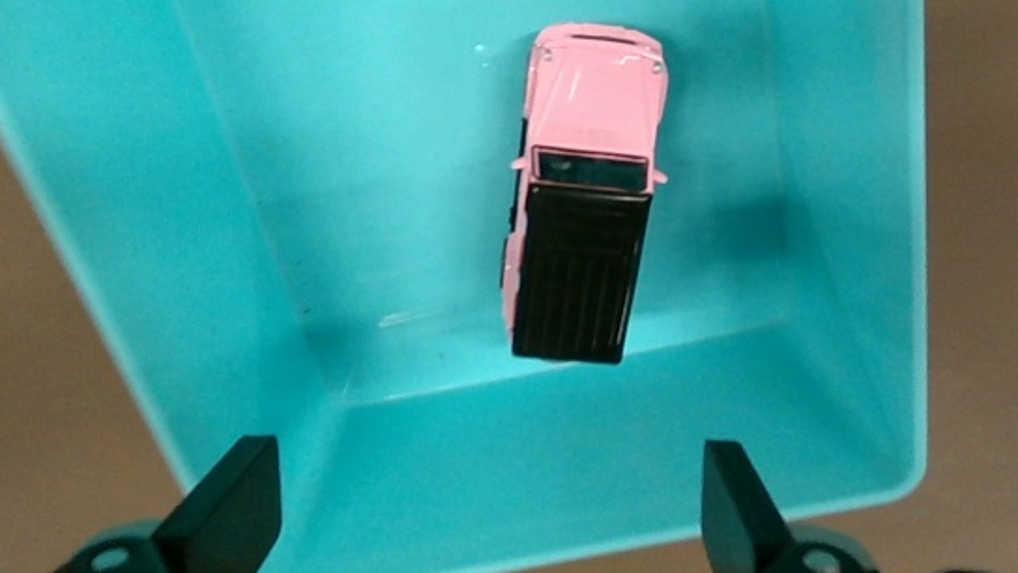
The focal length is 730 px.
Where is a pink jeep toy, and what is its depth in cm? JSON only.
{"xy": [588, 176], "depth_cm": 25.4}
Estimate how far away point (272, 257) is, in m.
0.31
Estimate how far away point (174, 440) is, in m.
0.23
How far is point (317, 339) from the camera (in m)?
0.33
